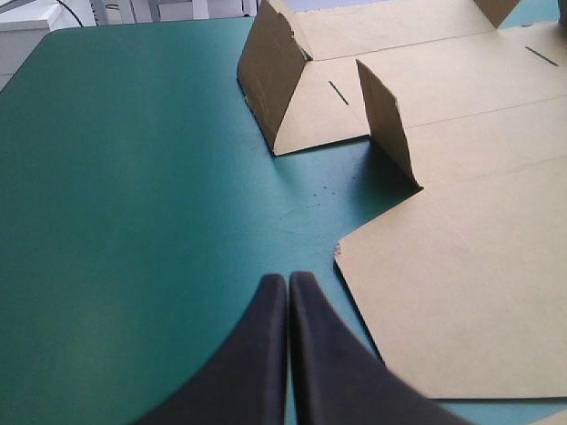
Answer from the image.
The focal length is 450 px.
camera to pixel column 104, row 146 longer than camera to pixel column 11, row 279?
Yes.
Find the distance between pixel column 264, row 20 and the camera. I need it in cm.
49.1
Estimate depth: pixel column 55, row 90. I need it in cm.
54.7
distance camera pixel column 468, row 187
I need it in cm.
40.1
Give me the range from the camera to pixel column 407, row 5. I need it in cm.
70.4
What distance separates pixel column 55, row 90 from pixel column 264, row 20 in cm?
27.0
